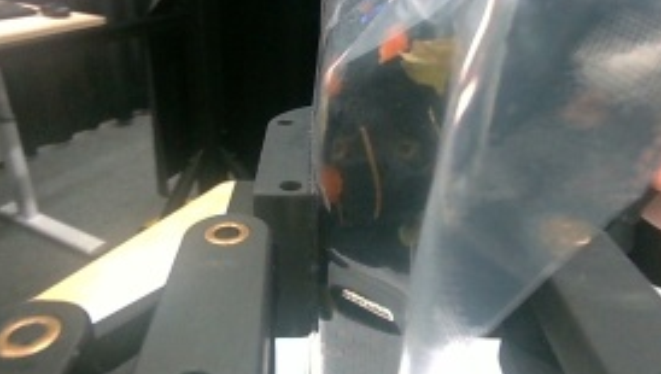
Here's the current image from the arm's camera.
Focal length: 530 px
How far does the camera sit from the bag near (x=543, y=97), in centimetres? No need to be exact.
~6cm
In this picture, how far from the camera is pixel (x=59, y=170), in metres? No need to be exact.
~2.17m
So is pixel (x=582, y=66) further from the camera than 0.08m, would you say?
no
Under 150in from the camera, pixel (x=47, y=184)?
yes
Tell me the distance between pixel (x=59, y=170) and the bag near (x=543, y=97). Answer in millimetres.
~2406mm
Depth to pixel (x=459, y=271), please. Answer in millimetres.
~67mm
